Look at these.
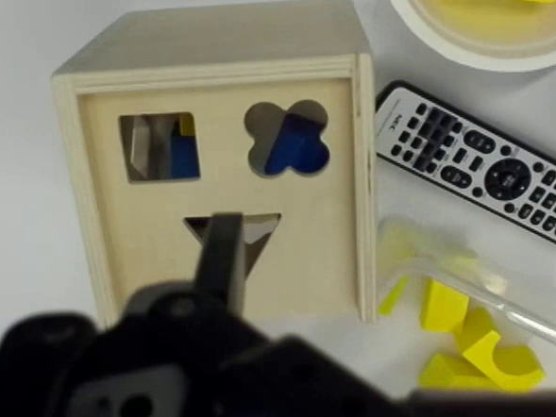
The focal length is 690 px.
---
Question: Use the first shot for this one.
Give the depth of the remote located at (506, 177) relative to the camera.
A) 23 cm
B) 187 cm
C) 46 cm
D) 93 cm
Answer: C)

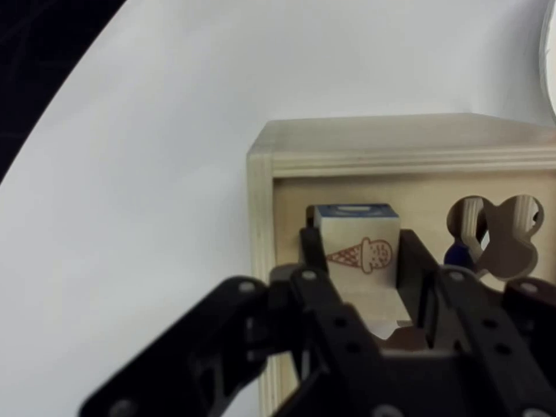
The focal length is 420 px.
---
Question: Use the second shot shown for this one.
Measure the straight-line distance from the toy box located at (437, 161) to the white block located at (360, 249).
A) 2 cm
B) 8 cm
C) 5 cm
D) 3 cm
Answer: C)

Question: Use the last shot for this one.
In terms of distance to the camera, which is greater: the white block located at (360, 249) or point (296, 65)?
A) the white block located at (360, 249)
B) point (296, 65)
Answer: B)

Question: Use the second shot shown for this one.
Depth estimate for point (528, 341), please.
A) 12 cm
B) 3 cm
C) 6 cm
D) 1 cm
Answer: A)

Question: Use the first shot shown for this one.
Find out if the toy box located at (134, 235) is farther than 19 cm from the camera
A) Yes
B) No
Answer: A)

